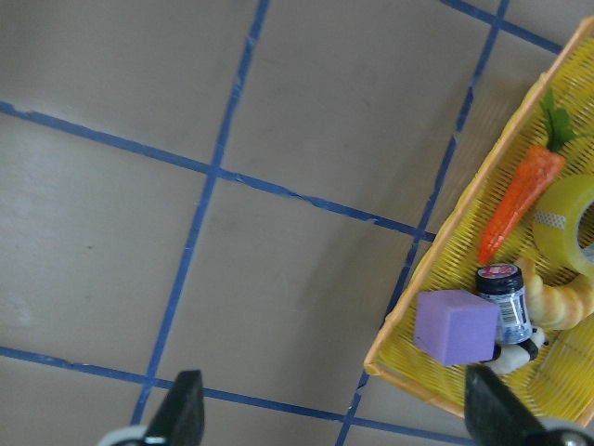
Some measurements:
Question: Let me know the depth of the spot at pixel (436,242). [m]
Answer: 0.442 metres

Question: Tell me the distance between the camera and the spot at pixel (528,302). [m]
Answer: 0.479 metres

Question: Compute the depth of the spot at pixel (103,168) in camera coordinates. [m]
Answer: 0.418 metres

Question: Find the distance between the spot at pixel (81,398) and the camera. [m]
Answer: 0.458 metres

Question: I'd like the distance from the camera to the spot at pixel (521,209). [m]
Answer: 0.461 metres

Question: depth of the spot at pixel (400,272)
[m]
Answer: 0.490 metres

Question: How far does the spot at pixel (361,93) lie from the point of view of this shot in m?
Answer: 0.445 metres

